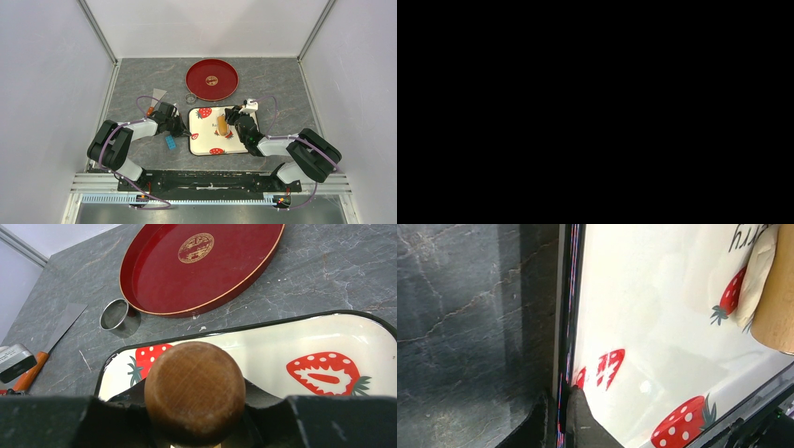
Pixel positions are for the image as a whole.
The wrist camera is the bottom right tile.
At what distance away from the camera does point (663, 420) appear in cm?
25.2

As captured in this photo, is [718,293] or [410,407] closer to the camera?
[410,407]

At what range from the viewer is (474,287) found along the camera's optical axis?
102mm

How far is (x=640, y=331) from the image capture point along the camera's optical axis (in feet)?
0.566

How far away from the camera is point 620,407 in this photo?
0.649 ft

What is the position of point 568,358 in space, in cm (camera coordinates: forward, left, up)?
(13.4, 1.1, -0.9)

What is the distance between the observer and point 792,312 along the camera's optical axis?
0.746 ft

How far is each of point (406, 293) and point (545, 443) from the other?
0.054m

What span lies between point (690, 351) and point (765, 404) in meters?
0.303

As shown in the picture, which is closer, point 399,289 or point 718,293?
point 399,289

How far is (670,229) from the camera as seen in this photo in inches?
5.91

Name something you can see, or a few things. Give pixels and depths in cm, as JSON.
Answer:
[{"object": "pale cream dumpling wrapper", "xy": [758, 280], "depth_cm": 22.5}]

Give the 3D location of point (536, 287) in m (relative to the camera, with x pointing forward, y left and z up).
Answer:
(0.118, 0.020, 0.017)

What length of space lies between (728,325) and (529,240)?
182 mm

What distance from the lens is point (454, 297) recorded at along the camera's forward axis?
98 mm

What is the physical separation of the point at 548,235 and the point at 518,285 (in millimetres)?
18

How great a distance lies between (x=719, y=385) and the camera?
0.989 ft

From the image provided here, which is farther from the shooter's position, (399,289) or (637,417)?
(637,417)
